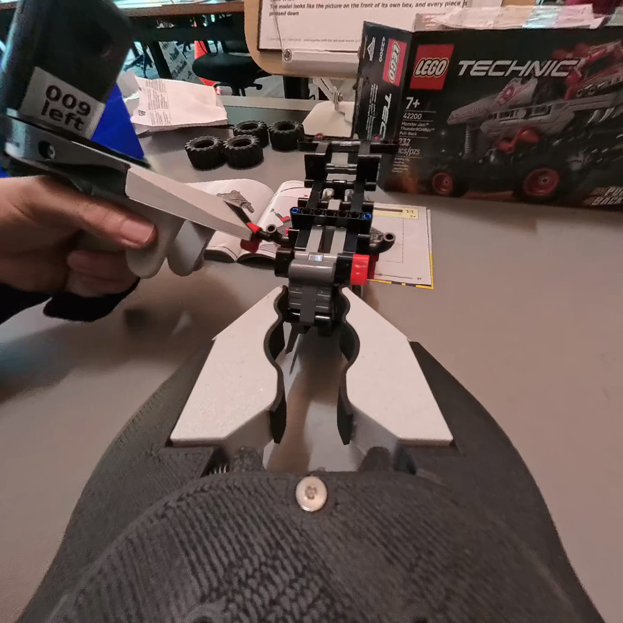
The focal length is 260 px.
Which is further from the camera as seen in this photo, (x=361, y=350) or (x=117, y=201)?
(x=117, y=201)

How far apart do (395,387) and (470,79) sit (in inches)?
11.91

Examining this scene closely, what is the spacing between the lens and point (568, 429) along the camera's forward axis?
6.41 inches

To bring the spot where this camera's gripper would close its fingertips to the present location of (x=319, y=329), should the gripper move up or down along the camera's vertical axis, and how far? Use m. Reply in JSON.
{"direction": "down", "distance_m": 0.025}

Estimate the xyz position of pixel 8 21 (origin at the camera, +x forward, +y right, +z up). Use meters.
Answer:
(2.078, -2.408, 2.305)

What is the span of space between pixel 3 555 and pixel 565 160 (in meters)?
0.52

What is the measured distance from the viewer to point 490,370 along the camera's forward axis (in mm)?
188

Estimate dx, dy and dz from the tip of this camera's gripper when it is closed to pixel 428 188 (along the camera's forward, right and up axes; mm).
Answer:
(164, 141, 135)

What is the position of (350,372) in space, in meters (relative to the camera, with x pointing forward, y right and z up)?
(0.080, 0.012, -0.019)

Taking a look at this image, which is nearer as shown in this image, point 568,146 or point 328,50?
point 568,146

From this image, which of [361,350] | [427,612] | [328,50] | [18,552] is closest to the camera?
[427,612]

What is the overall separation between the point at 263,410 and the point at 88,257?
17.1 centimetres

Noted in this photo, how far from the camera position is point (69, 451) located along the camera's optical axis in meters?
0.17

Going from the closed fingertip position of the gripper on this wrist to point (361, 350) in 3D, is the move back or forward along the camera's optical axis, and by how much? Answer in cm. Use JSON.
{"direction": "back", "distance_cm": 6.3}

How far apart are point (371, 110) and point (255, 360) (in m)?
0.34

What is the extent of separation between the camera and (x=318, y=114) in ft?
1.61

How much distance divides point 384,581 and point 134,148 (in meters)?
0.54

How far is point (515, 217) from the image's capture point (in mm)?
290

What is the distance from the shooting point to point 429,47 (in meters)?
0.23

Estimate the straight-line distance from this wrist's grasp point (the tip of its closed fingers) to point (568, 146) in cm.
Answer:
30.4

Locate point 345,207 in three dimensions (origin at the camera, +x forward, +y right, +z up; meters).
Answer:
(0.191, 0.025, 0.076)

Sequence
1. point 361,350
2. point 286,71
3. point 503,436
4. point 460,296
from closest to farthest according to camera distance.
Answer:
point 503,436 < point 361,350 < point 460,296 < point 286,71

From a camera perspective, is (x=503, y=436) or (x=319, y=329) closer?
(x=503, y=436)

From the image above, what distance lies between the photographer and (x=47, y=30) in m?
0.14

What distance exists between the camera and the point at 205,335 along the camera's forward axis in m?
0.22

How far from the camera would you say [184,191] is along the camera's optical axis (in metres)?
0.14

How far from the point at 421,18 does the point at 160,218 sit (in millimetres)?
315
